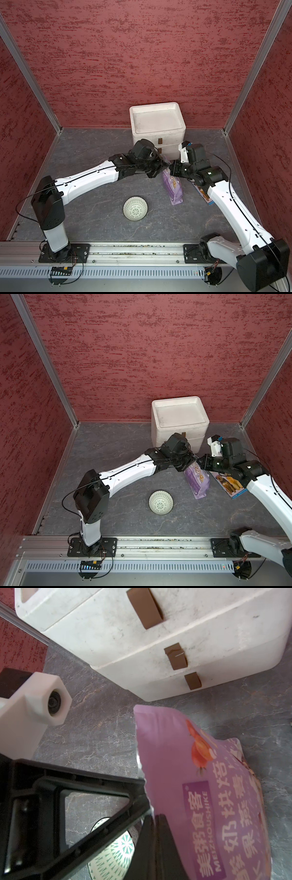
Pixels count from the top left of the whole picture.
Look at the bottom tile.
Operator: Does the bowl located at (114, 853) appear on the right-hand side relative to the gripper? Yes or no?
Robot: no
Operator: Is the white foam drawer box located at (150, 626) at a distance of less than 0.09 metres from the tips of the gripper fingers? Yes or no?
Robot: no
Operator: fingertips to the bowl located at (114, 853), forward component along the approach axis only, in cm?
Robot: 13.1 centimetres
